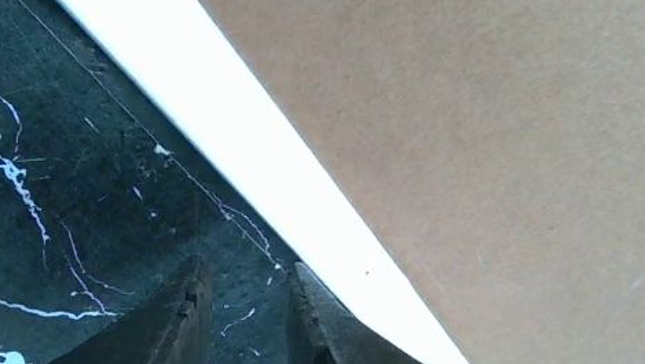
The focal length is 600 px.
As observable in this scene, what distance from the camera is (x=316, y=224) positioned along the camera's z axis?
0.187 m

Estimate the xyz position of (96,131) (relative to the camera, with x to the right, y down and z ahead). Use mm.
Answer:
(-52, -12, 132)

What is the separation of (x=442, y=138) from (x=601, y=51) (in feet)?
0.229

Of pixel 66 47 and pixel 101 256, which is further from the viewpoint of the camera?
pixel 101 256

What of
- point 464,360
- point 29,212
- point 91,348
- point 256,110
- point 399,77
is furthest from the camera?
point 464,360

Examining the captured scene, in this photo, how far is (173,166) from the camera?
148 millimetres

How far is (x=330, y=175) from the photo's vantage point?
18.2 centimetres

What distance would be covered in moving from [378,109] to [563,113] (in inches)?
3.29

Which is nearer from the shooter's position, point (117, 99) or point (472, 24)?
point (117, 99)

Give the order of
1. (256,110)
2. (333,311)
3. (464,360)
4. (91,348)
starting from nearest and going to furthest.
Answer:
(91,348)
(333,311)
(256,110)
(464,360)

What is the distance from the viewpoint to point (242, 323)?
18.8cm

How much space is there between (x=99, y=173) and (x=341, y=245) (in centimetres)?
8.8

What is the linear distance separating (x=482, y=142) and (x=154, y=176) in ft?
0.377

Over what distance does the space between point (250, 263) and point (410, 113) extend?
6.6 centimetres

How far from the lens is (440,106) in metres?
0.191

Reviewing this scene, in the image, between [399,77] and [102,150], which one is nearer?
[102,150]

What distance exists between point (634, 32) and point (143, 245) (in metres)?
0.186

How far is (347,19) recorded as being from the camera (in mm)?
158

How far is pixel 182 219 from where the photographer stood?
0.513 ft

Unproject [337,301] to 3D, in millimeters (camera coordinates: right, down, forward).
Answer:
(3, 23, 113)

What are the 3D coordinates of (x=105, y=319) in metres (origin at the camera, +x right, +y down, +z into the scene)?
(-0.060, 0.038, 0.157)

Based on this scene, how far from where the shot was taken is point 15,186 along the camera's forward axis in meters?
0.127

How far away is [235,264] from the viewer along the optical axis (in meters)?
0.174
